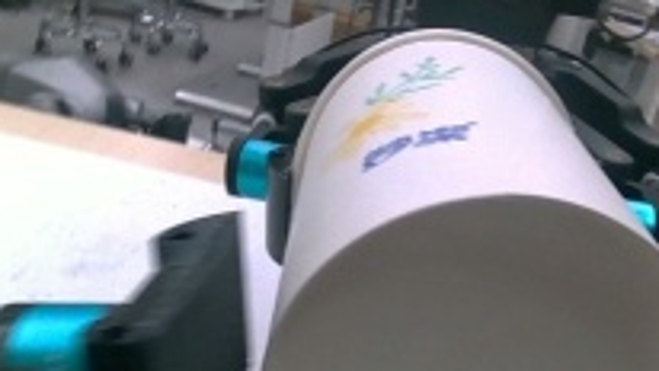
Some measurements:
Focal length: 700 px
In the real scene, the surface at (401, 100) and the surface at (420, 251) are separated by 40 millimeters, point to point.
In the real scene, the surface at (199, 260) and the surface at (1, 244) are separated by 343 millimeters, point to point.
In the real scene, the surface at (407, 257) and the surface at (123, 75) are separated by 3155 millimeters, point to point.
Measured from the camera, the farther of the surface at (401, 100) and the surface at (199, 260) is the surface at (401, 100).
